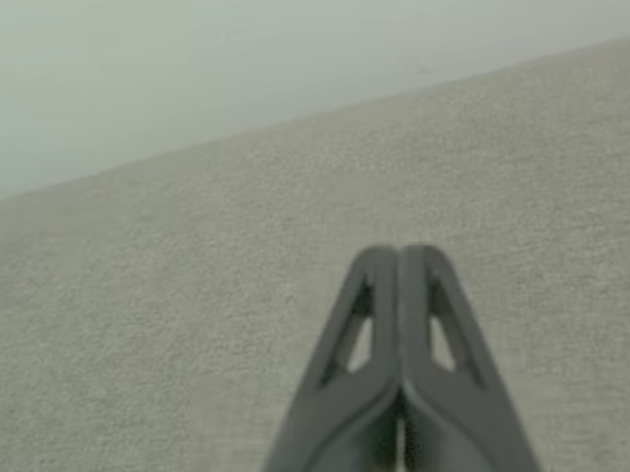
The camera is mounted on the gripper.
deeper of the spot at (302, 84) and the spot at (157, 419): the spot at (302, 84)
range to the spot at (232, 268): 38.9 centimeters
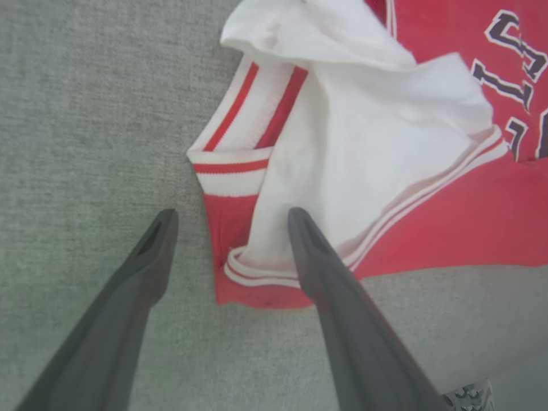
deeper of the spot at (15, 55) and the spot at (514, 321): the spot at (514, 321)
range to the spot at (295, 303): 13.3 centimeters
